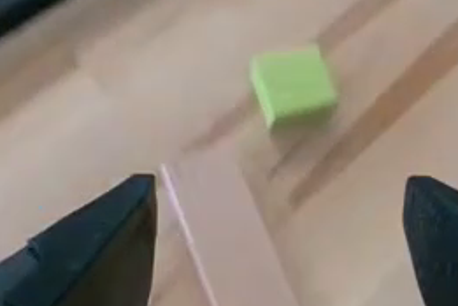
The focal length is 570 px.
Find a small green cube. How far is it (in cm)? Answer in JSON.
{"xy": [292, 85], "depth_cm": 25.0}
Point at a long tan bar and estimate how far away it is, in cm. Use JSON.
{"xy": [244, 285], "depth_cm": 22.1}
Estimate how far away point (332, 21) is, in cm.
28.3
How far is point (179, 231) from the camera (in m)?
0.23
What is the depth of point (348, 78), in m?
0.27
